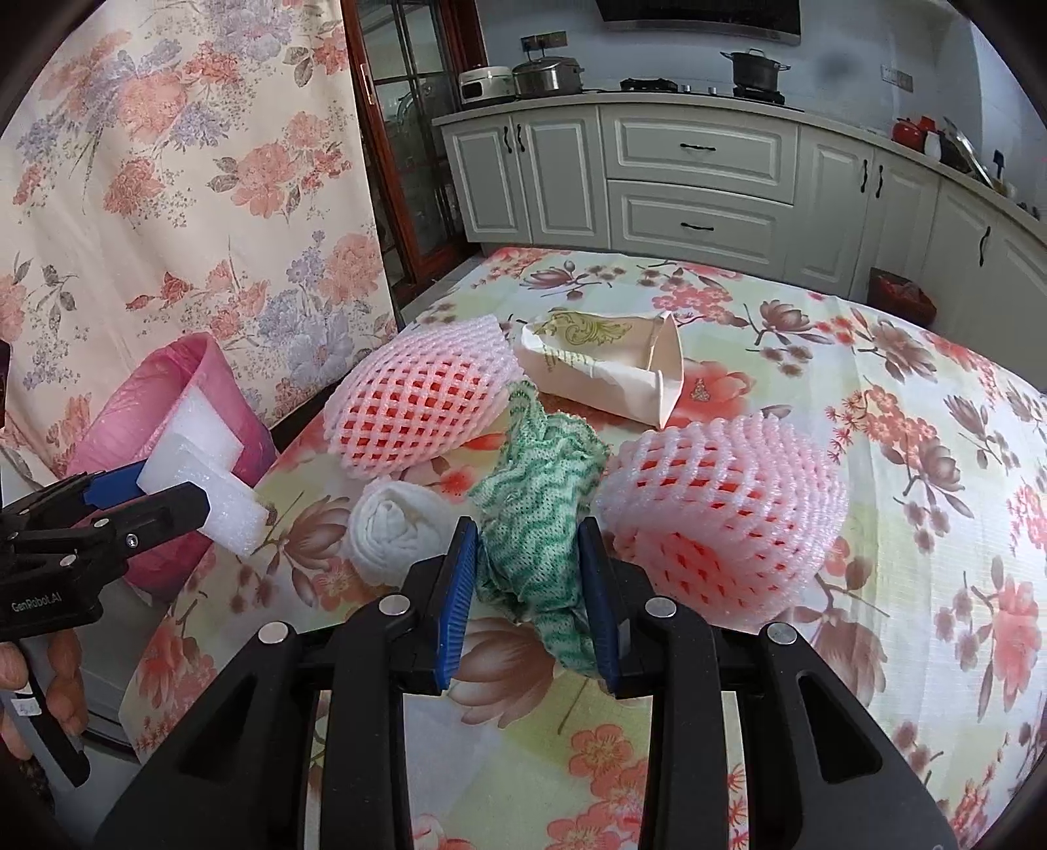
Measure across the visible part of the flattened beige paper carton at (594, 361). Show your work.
Actual size ≈ 5.6 cm
Edges: (592, 408), (596, 315)
Size in pixels = sqrt((596 - 592)^2 + (408 - 315)^2) = 93 px
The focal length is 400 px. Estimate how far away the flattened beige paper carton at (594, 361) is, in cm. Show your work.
Depth = focal length * actual size / size in pixels = 400 * 5.6 / 93 = 24.1 cm
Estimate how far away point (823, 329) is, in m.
0.260
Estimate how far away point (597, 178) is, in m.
1.366
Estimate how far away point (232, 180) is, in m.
0.352
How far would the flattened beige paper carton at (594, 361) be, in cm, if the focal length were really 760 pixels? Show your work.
Depth = focal length * actual size / size in pixels = 760 * 5.6 / 93 = 45.8 cm
